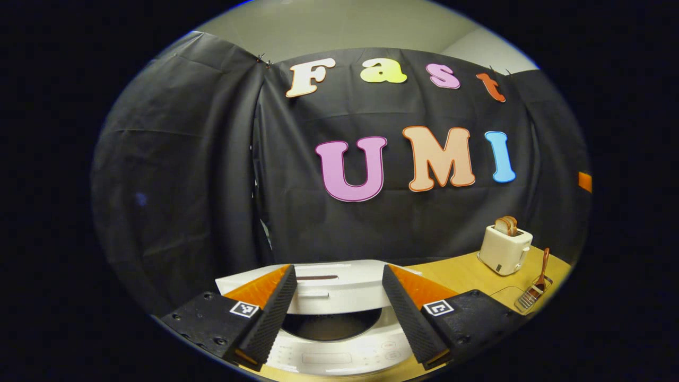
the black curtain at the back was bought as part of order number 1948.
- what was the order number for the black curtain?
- order number 1948
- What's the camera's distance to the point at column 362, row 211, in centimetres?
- Estimated at 73.7 cm.
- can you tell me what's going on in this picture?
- a fisheye view shows a gripper's two fingers in front of a white appliance, with a toaster and a spatula on a wooden table and colorful letters on a black curtain behind.
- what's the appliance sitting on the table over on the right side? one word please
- toaster
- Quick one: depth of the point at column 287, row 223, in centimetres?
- 72.7 cm.
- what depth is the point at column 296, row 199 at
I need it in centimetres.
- The point at column 296, row 199 sits about 74.3 cm away.
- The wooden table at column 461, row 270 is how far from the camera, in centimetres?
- Estimated at 44.0 cm.
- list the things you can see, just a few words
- colorful letters, black curtain, toaster, bread, spatula, table, gripper fingers
